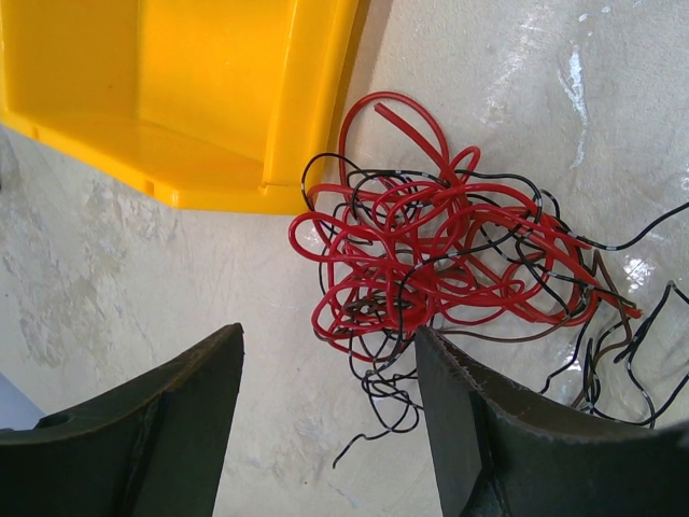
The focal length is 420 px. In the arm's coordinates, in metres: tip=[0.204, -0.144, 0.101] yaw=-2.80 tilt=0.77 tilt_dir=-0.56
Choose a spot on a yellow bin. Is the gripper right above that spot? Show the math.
Yellow bin: pixel (199, 101)
Going straight down, the gripper lands at: (418, 271)
Error right in the picture: about -0.145 m
Error up in the picture: about 0.090 m
Picture right, in the arm's axes = (cos(yaw), sin(yaw)) = (cos(-2.80), sin(-2.80)) = (-0.942, -0.335)
Picture up, in the arm's axes = (-sin(yaw), cos(yaw)) = (0.335, -0.942)
Move = error right * picture right + error up * picture up = -0.145 * (-0.942, -0.335) + 0.090 * (0.335, -0.942) = (0.167, -0.036) m
Target = tip + move = (0.204, -0.144) + (0.167, -0.036) = (0.371, -0.180) m
Length of the move = sqrt(0.167^2 + (-0.036)^2) = 0.171 m
Lined up (within 0.02 m)? 0.171 >= 0.02, so no
